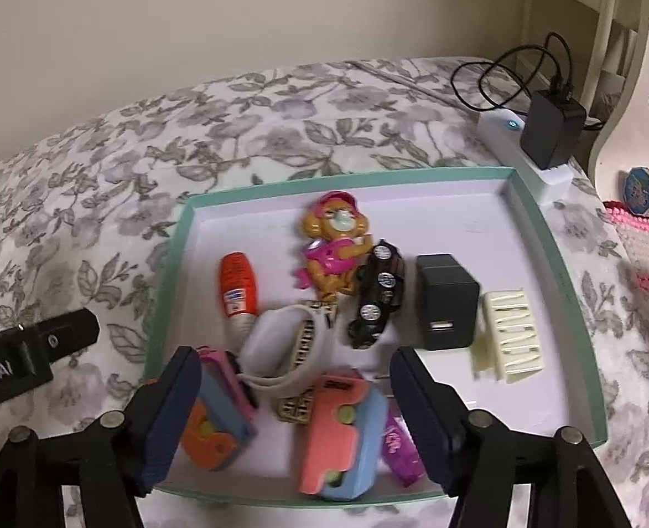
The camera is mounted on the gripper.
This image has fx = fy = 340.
When you look at this picture and think about how far things are from the camera, which would you say is nearer, the crowded teal tray located at (538, 238) or the surface at (461, 328)? -> Comparing the crowded teal tray located at (538, 238) and the surface at (461, 328), the smaller distance from the camera belongs to the surface at (461, 328).
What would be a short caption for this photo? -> Robot grippers near assorted small items
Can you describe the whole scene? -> A white tray with a green rim sits on a patterned cloth, holding a jumble of small things such as a toy monkey figure, a black toy car, a red and white tube and some colourful plastic pieces. Black gripper parts reach in from the bottom and left edges. Behind the tray, a black adapter with a coiled cable is plugged into a white power strip.
Estimate the true distance between the crowded teal tray located at (538, 238) and the surface at (193, 360). -> The real-world distance between the crowded teal tray located at (538, 238) and the surface at (193, 360) is approximately 256 mm.
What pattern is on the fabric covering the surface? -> Grey flowers and leaves on white
